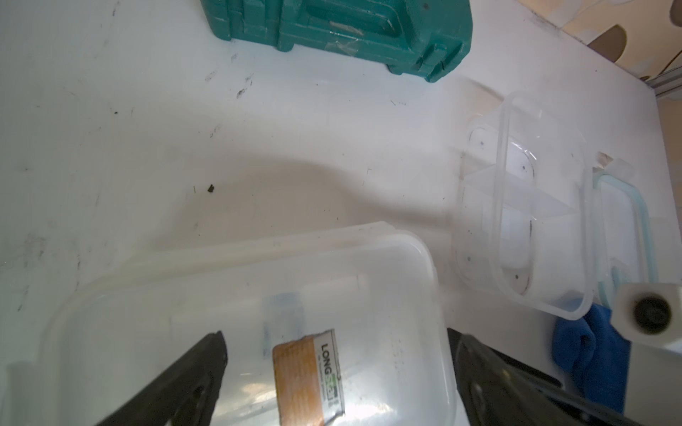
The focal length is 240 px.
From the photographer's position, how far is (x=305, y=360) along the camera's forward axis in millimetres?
108

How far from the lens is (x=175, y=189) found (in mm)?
168

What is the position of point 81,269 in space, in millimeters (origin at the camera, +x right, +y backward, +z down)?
(-159, -145, 32)

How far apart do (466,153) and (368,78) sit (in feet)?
0.451

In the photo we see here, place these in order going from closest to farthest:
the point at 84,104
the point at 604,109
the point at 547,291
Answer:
the point at 84,104, the point at 547,291, the point at 604,109

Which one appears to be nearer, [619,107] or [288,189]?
[288,189]

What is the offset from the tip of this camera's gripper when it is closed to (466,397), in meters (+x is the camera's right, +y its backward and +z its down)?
(0.046, 0.008, 0.013)

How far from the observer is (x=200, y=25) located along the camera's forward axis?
0.628ft

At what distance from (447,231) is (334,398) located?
19.1 centimetres

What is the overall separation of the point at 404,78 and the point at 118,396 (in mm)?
337

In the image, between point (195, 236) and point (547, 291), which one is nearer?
point (195, 236)

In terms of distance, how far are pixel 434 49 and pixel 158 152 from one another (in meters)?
0.245

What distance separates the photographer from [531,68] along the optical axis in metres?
0.352

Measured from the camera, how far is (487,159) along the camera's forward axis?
0.287 m

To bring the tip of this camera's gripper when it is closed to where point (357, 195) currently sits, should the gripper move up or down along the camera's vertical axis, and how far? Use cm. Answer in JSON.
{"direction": "up", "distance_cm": 6.5}

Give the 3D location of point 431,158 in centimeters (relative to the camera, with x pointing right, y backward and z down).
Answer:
(9.8, -25.6, -5.4)

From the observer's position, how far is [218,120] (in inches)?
7.30

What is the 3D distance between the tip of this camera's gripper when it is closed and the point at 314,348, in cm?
2.1

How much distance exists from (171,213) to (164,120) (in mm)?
65

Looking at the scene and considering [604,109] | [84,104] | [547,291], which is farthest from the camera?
[604,109]

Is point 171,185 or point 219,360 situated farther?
point 171,185

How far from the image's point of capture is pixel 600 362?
26.2 cm

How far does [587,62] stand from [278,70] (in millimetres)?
549

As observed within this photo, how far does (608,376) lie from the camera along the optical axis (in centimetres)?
25.8

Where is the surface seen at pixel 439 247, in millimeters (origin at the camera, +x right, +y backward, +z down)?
(102, -243, 33)

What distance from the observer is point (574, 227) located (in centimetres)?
33.0

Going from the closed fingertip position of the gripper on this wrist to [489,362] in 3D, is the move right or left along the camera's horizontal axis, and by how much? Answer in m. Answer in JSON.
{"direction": "right", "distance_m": 0.048}
